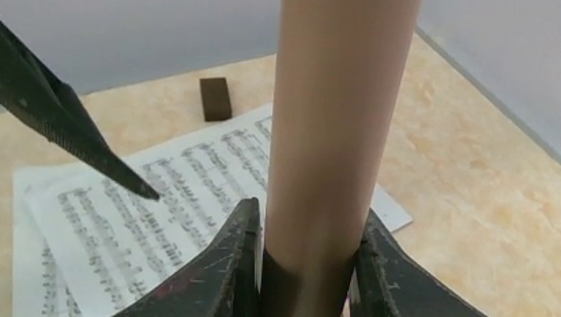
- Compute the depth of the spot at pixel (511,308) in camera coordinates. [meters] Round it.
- 0.50 meters
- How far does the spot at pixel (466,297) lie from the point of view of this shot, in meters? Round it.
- 0.51 meters
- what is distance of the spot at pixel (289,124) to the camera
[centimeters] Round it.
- 10 centimeters
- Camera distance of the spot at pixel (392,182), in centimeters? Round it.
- 60 centimeters
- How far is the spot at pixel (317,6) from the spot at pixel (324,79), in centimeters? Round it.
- 1 centimeter
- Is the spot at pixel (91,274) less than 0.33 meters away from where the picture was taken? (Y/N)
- N
